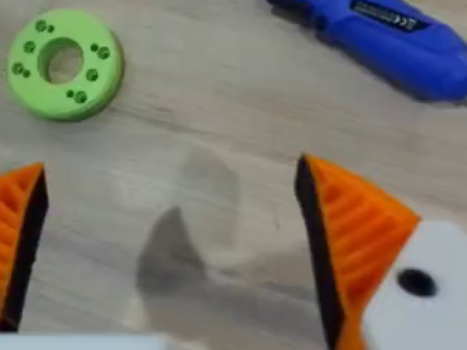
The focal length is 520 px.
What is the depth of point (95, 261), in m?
0.388
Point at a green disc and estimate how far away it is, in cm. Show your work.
Location: (59, 28)
Edge pixels: (25, 106), (105, 26)
Apparent size = √((105 − 25)² + (106 − 26)²) = 113 px
Actual size ≈ 8.8 cm
Depth = focal length × actual size ÷ apparent size = 520 × 8.8 ÷ 113 = 40.5 cm
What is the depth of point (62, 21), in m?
0.409
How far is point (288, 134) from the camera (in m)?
0.385
